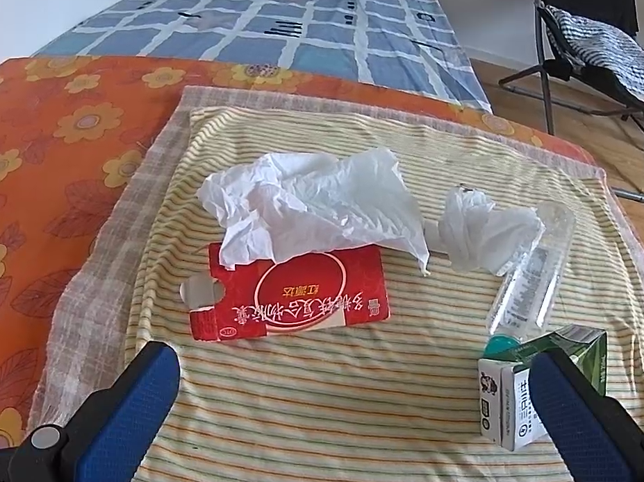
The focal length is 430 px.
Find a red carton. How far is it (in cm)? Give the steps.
Pixel: (307, 292)
Endpoints: (183, 296), (382, 274)
Apparent span = √((382 - 183)² + (296 - 274)²) = 200 px
Physical span ≈ 15.5 cm
Depth = focal length × physical span / apparent span = 430 × 15.5 / 200 = 33.3 cm
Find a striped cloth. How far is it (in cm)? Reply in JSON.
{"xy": [338, 426], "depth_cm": 27.6}
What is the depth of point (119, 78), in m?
0.58
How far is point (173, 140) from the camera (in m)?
0.47
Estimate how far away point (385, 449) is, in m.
0.27
